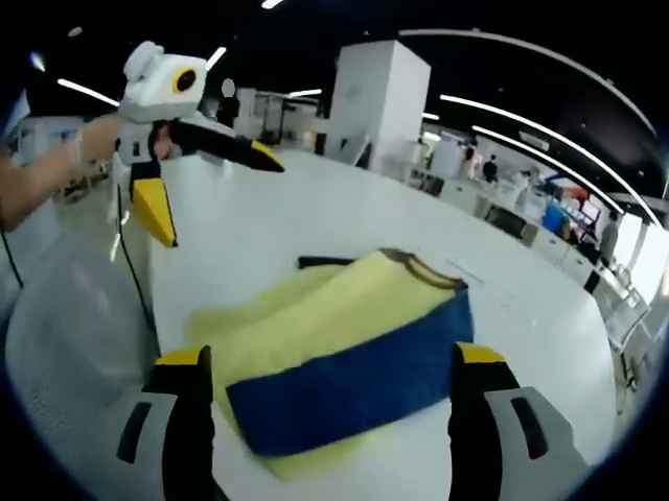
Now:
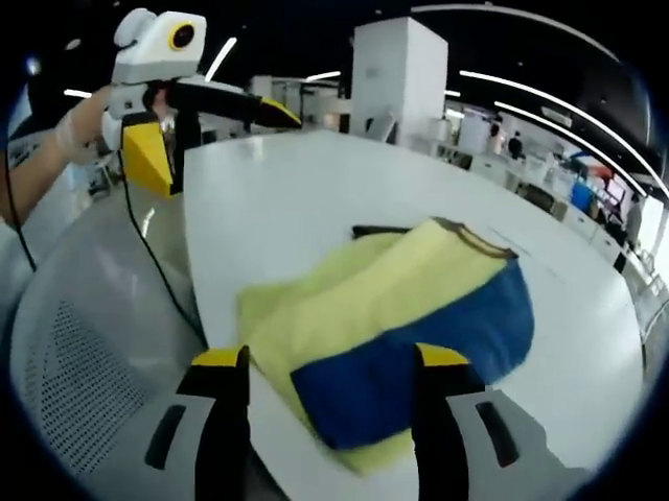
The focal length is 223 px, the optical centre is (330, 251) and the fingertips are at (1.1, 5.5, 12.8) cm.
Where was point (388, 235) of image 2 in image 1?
[332, 266]
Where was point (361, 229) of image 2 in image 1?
[306, 259]
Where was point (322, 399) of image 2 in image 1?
[252, 412]
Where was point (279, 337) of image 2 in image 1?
[219, 356]
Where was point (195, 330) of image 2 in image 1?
[154, 343]
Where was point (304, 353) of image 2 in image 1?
[240, 371]
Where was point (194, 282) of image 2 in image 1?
[153, 300]
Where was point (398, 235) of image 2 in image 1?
[341, 267]
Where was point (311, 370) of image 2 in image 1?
[246, 387]
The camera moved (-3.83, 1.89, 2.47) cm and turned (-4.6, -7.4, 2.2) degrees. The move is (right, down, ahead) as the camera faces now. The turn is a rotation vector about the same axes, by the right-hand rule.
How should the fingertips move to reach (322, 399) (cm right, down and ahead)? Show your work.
Same point in image 1: (252, 412)
Lens distortion: too large to triangulate
Estimated depth ≈ 15.0 cm
Right of the camera ≈ -0.7 cm
Down from the camera ≈ 11.9 cm
From the fingertips = (right, down, depth) − fingertips = (-0.7, 11.9, 15.0) − (1.1, 5.5, 12.8) = (-1.8, 6.4, 2.2) cm
Is that point where the fingertips would close? no
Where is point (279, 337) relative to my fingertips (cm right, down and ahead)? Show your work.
Same point in image 1: (219, 356)
Lens distortion: too large to triangulate
Estimated depth ≈ 19.1 cm
Right of the camera ≈ -4.7 cm
Down from the camera ≈ 8.0 cm
From the fingertips = (right, down, depth) − fingertips = (-4.7, 8.0, 19.1) − (1.1, 5.5, 12.8) = (-5.8, 2.5, 6.3) cm
Is that point where the fingertips would close? no
